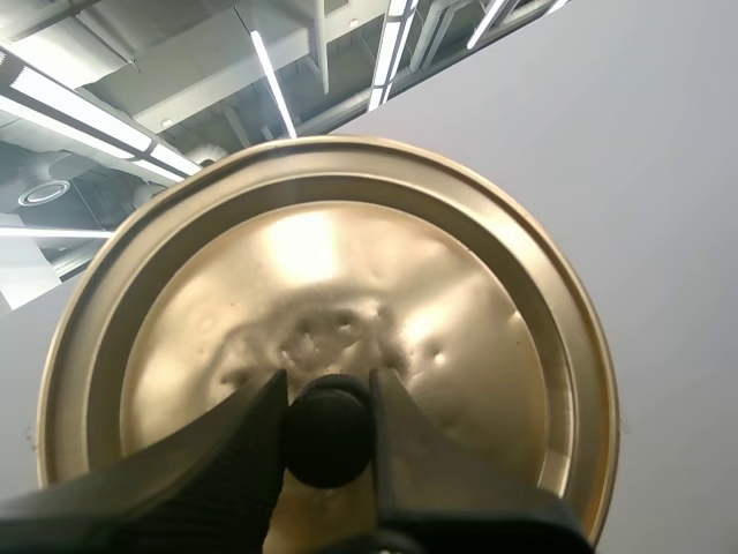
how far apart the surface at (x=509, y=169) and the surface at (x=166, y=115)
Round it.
~2.9 meters
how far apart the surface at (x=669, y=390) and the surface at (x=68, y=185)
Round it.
~3.6 meters
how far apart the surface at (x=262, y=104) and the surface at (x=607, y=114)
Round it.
~3.3 meters
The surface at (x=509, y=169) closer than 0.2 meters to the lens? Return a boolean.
false
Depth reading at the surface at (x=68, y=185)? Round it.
~3.0 meters
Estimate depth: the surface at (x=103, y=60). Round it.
~2.1 meters
